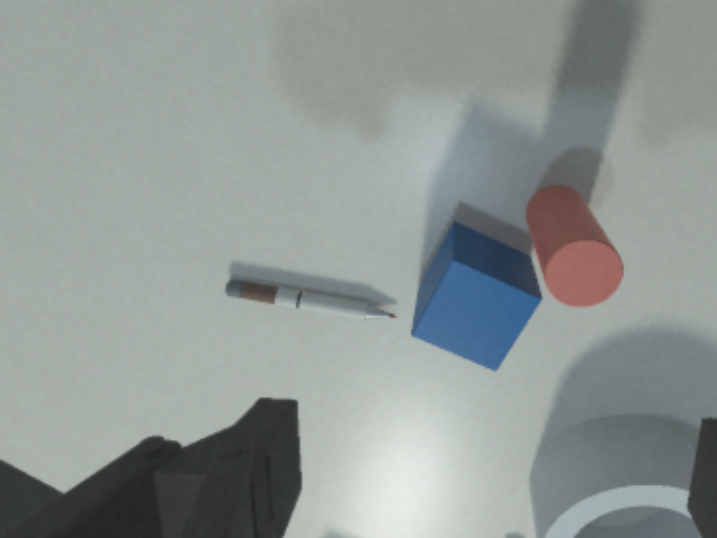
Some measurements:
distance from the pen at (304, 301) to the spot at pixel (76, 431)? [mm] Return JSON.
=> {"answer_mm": 187}
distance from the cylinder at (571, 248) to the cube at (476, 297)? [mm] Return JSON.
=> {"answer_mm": 53}
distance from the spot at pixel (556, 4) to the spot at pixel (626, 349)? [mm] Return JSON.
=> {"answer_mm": 184}
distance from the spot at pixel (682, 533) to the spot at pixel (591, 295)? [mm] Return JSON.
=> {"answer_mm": 204}
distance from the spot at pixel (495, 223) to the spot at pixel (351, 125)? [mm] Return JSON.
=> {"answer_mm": 86}
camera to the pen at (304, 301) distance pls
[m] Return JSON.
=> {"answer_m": 0.287}
